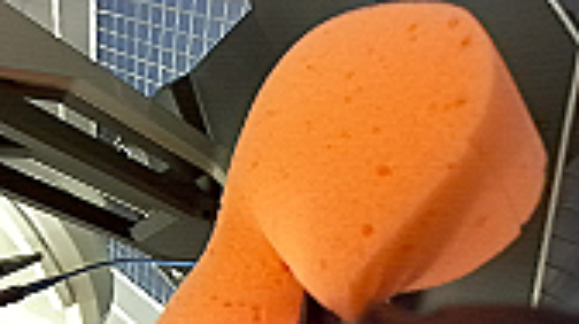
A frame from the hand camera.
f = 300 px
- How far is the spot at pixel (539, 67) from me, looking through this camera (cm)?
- 23.6 centimeters
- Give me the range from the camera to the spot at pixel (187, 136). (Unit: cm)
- 26.6 centimeters
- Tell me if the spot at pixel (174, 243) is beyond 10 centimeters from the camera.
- yes
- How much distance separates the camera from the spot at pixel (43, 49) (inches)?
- 7.9 inches
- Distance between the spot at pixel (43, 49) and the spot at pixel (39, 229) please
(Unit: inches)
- 18.6 inches
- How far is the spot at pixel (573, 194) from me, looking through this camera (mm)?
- 438 millimeters
